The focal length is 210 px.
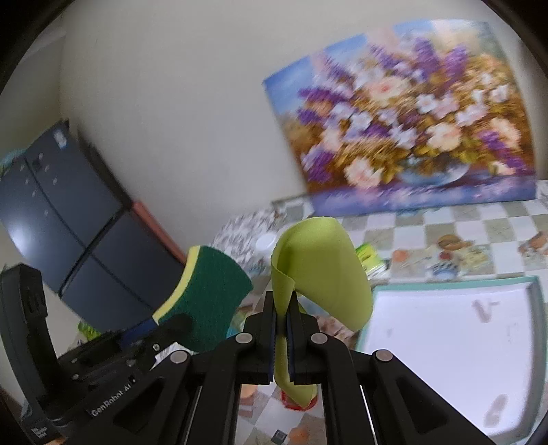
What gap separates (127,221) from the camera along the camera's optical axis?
1238 mm

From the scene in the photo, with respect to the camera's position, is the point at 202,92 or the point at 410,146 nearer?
the point at 410,146

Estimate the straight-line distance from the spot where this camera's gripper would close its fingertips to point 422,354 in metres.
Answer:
0.234

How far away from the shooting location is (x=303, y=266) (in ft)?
0.382

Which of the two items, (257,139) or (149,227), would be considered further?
(149,227)

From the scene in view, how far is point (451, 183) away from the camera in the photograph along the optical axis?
1.005 feet

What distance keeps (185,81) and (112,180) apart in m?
1.121

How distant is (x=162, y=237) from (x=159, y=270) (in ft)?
0.859

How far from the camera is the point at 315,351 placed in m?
0.072

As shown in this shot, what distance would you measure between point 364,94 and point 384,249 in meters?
0.316

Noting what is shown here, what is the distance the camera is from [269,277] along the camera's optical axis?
1.623 ft

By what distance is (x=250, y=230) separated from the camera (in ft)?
2.348

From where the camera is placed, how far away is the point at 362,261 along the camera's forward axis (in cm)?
35.0

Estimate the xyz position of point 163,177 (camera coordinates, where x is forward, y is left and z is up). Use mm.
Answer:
(968, 611, 343)

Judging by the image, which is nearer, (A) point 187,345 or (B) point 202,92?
(A) point 187,345

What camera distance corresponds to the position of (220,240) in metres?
0.804

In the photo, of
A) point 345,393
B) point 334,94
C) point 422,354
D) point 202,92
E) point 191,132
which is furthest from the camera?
point 191,132

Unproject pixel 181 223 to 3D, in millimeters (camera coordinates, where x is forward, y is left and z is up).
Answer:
(1246, 618, 117)

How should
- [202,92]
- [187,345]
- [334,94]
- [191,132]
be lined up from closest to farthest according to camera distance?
[187,345], [334,94], [202,92], [191,132]

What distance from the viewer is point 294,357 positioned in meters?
0.070

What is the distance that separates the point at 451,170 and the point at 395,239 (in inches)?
7.62

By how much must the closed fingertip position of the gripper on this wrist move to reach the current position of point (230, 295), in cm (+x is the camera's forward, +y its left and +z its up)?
(7.1, 4.8, -1.7)

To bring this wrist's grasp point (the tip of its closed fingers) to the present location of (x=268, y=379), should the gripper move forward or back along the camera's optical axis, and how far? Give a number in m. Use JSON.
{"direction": "back", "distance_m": 0.064}

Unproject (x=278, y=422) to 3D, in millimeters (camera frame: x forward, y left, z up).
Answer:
(230, -1, -274)

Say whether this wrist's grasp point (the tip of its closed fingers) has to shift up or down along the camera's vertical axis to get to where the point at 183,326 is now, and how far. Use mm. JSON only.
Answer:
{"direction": "down", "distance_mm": 34}

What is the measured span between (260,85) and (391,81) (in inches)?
13.31

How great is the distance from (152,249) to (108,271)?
402mm
